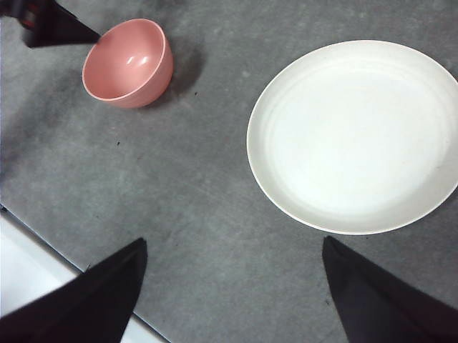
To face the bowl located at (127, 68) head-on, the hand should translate 148mm to the left and 42mm up.
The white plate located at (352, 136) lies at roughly 326mm from the camera.
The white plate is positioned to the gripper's right.
